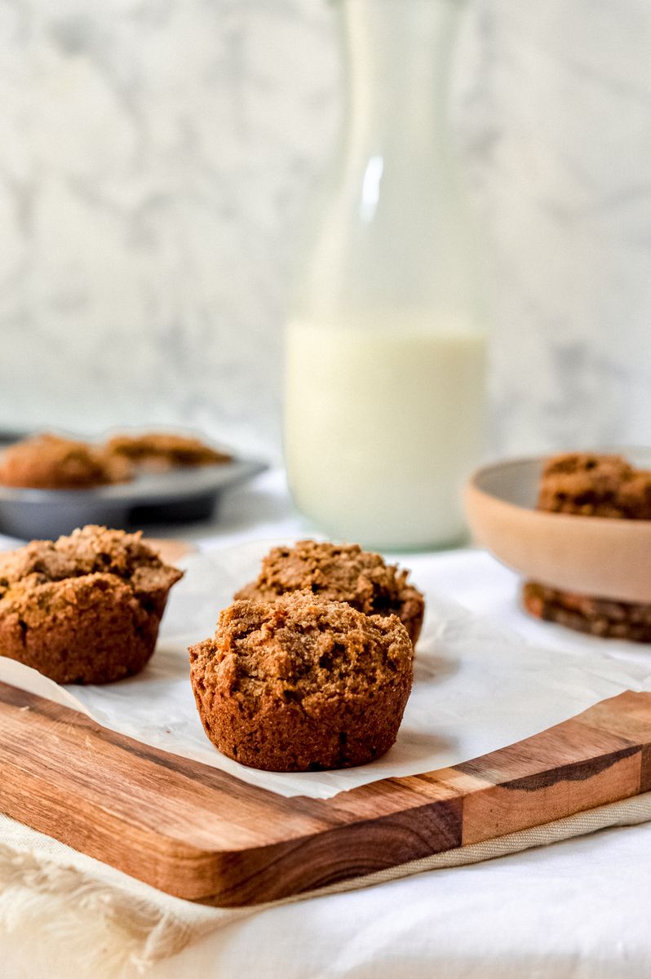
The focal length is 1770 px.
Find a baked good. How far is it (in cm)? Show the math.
Pixel: (302, 684)
Edge pixels: (192, 684), (411, 681)
Apparent size = √((411 − 192)² + (684 − 681)²) = 219 px
Real size ≈ 6.9 cm
Depth = focal length × real size ÷ apparent size = 1770 × 6.9 ÷ 219 = 55.8 cm
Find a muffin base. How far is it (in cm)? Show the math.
Pixel: (302, 729)
Edge pixels: (204, 728), (397, 729)
Apparent size = √((397 − 204)² + (729 − 728)²) = 193 px
Real size ≈ 6.0 cm
Depth = focal length × real size ÷ apparent size = 1770 × 6.0 ÷ 193 = 55.0 cm
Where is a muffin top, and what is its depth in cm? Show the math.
Pixel: (303, 652)
Edge pixels: (191, 652), (412, 652)
Apparent size = 412 − 191 = 221 px
Real size ≈ 7.1 cm
Depth = focal length × real size ÷ apparent size = 1770 × 7.1 ÷ 221 = 56.9 cm
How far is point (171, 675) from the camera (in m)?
0.646
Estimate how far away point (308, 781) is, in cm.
54.5
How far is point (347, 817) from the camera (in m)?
0.519
